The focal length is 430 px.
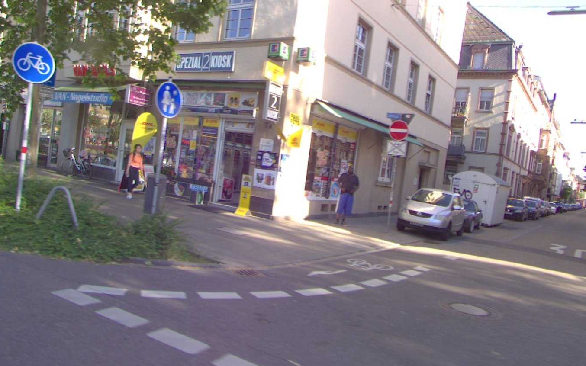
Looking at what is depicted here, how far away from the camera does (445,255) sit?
1062cm

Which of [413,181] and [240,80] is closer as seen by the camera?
[240,80]

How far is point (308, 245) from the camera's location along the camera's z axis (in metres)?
9.52

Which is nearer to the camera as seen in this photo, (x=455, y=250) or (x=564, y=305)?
(x=564, y=305)

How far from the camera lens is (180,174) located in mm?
14313

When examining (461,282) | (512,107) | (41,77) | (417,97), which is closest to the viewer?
(41,77)

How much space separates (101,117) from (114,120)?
210cm

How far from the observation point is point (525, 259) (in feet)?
38.2

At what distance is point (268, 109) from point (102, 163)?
8644 millimetres

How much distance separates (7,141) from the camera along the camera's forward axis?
19.5m

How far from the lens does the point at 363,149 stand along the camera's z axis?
1627 centimetres

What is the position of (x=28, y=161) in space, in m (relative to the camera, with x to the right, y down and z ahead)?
(-5.00, -0.39, 7.86)

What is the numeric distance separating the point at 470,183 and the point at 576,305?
15.6 meters

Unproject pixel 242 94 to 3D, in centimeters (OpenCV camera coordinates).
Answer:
(-153, -256, 1267)

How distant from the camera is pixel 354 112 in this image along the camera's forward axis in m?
14.7

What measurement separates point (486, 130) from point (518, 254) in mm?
31787

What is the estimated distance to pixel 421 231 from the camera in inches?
609

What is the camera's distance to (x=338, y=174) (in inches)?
608

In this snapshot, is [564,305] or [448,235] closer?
[564,305]

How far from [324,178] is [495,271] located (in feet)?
21.5

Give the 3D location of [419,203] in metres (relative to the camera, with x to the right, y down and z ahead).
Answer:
(4.16, 0.64, 14.34)

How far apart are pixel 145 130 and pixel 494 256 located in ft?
36.5

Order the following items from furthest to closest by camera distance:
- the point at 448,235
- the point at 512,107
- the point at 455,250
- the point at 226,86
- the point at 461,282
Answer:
the point at 512,107 > the point at 448,235 > the point at 226,86 > the point at 455,250 > the point at 461,282
